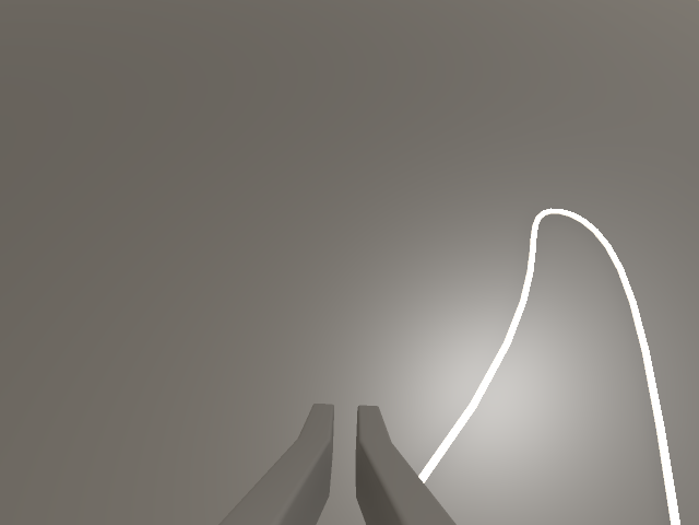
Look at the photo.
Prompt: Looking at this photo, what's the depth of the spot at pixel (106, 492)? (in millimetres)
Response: approx. 175 millimetres

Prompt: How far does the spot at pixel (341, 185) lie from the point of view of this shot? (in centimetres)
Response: approx. 28.7 centimetres

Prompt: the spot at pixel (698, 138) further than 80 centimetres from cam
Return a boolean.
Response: false

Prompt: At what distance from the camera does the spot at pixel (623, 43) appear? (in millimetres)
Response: approx. 444 millimetres

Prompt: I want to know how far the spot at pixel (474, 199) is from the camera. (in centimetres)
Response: approx. 29.2 centimetres

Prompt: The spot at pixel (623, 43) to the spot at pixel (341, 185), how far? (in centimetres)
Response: approx. 36.4 centimetres

